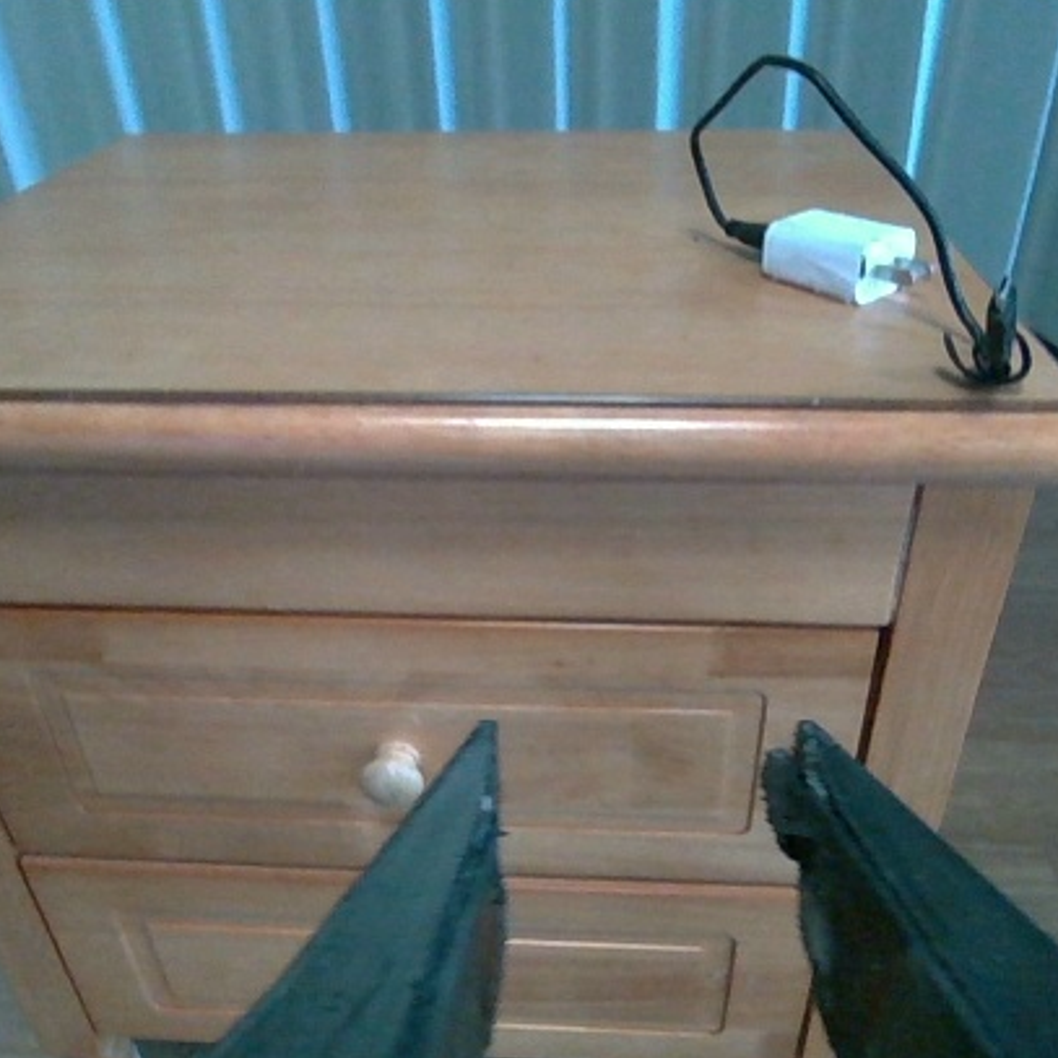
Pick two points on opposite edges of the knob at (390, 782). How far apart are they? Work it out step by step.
Physical size ≈ 2.5 cm
Edge pixels: (377, 802), (415, 749)
Size in the image = sqrt((415 - 377)^2 + (802 - 749)^2) = 65 px
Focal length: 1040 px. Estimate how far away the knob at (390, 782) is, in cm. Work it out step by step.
Depth = focal length * physical size / size in the image = 1040 * 2.5 / 65 = 40.0 cm
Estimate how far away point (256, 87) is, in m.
1.339
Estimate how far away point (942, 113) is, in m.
1.336
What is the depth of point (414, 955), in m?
0.068
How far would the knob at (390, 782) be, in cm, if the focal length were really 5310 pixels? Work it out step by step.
Depth = focal length * physical size / size in the image = 5310 * 2.5 / 65 = 204.2 cm
